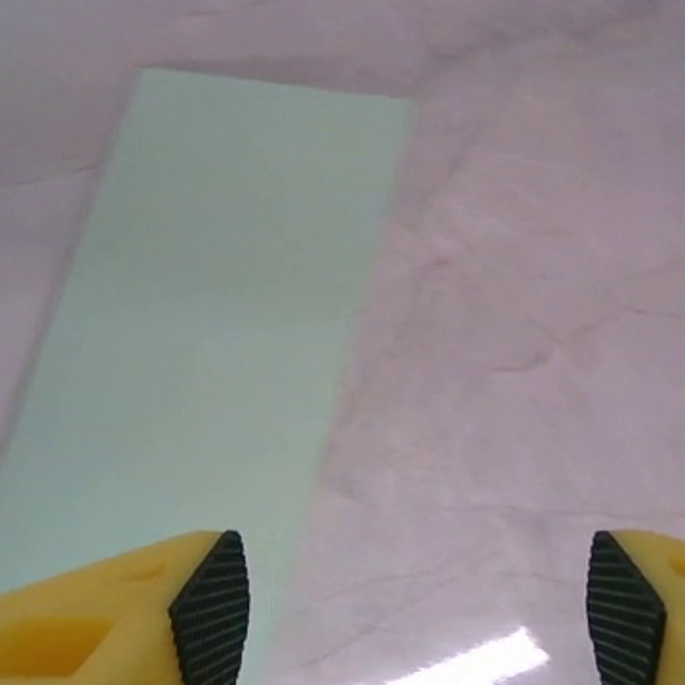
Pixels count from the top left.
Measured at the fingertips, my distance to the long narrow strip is 7 inches.
